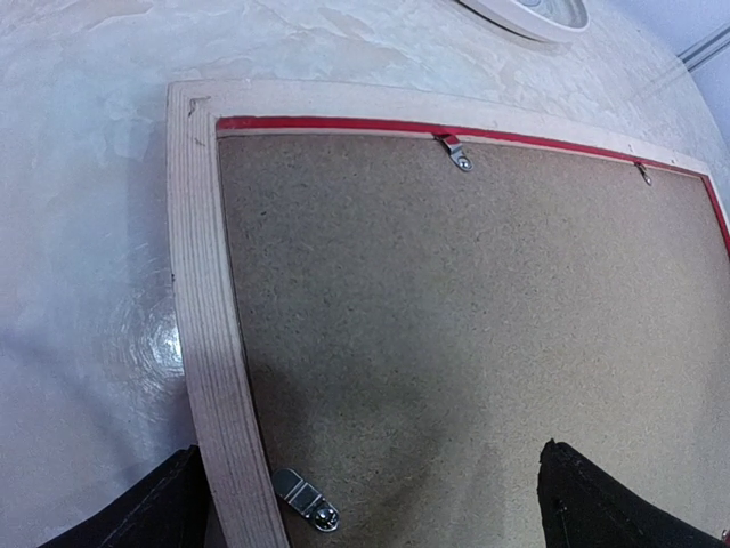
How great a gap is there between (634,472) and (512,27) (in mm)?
264

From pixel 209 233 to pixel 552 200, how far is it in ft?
0.469

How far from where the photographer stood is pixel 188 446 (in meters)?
0.098

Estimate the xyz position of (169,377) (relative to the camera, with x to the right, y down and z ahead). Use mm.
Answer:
(-55, 29, 101)

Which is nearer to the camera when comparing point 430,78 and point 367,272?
point 367,272

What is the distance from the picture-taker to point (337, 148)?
0.425ft

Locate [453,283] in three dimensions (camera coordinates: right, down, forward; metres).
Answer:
(0.029, 0.003, 0.132)

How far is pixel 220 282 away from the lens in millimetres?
95

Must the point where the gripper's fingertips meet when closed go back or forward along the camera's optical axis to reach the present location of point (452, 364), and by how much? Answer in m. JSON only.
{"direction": "forward", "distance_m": 0.029}

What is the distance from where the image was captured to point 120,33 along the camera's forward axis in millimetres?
121

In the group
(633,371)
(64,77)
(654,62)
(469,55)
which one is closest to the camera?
(64,77)

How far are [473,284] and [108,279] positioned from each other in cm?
11.7

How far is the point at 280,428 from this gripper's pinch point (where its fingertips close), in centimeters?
2.6

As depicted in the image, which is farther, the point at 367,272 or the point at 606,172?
the point at 606,172

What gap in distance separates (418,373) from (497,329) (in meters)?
0.035

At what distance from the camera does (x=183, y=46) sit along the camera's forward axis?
0.131 meters

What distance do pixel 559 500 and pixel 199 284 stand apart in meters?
0.103

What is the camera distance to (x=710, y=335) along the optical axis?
215mm

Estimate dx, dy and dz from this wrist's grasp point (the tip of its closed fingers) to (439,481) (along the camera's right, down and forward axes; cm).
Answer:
(2.1, 1.2, 1.7)

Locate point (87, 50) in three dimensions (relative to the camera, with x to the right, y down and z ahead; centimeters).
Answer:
(-10.9, -8.8, 11.4)

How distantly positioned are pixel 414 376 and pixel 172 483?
2.91 inches

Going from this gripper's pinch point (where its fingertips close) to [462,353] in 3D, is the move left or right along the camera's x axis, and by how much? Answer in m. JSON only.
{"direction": "right", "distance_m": 0.030}

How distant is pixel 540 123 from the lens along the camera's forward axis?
6.49 inches

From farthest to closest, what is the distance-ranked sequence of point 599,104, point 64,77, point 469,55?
point 599,104 → point 469,55 → point 64,77

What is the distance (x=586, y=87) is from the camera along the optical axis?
244mm

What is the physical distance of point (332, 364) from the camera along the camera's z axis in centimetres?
11.0
